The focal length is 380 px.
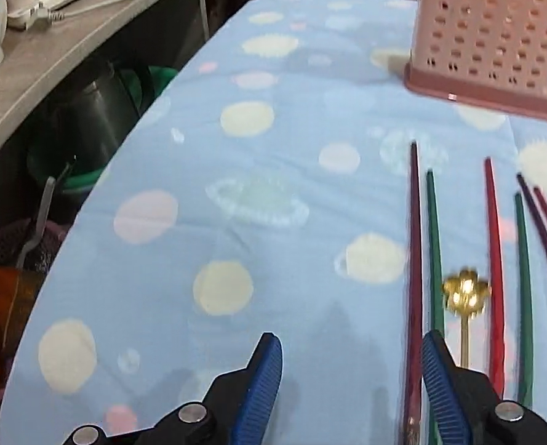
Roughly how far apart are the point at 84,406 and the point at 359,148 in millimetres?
253

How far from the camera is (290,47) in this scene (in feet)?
1.28

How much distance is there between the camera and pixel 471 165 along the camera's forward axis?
25.4 centimetres

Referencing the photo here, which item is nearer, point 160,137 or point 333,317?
point 333,317

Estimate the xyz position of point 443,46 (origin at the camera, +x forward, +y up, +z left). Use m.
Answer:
(0.275, 0.154, -0.138)

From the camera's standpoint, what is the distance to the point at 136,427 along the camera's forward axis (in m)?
0.17

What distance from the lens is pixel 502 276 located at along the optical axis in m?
0.19

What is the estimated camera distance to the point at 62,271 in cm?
23.4

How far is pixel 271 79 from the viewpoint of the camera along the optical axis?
0.35 metres

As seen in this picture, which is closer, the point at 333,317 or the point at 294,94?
the point at 333,317

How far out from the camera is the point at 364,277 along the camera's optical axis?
0.682 feet

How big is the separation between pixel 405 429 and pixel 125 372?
14.9 centimetres

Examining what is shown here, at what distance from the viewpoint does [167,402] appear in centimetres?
17.5

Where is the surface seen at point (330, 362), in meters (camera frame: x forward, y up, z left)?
(0.180, -0.071, -0.027)

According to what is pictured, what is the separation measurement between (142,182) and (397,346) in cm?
21.2

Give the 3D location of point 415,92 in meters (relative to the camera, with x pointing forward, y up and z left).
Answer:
(0.317, 0.123, -0.126)

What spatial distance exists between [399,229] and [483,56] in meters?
0.18

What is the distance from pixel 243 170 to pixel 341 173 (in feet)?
0.23

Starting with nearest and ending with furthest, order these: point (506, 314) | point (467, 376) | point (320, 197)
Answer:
point (467, 376) → point (506, 314) → point (320, 197)

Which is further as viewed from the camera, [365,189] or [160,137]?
[160,137]

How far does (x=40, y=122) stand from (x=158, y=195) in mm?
440

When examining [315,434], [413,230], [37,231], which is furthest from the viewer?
[37,231]

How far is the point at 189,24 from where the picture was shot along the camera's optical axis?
666mm
